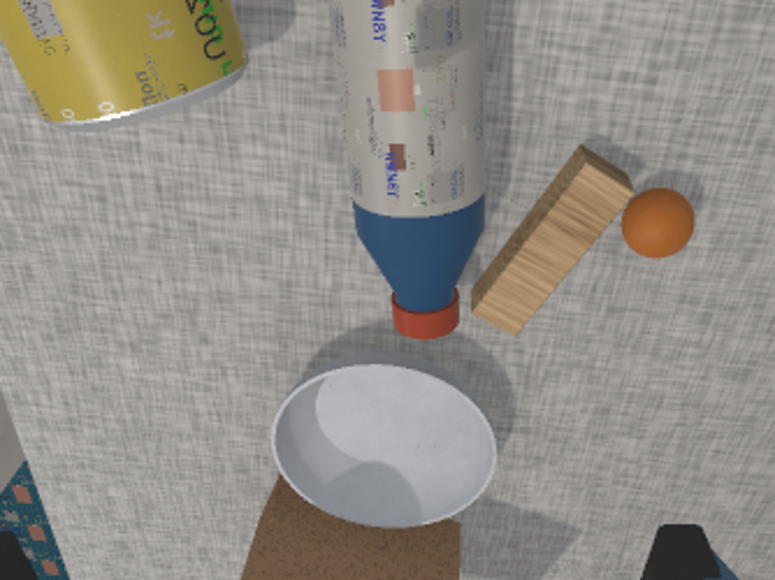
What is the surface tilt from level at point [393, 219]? 17°
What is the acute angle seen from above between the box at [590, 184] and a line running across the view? 61°
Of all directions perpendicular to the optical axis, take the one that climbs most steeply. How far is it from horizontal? 32°
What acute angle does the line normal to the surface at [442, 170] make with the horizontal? 65°
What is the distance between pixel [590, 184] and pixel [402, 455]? 0.19 meters
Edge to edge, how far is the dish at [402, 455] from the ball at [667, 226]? 0.10 meters
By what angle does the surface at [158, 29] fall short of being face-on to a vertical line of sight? 42°
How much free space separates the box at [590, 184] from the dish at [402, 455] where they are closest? 0.03 meters
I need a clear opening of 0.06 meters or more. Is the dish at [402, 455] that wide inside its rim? yes
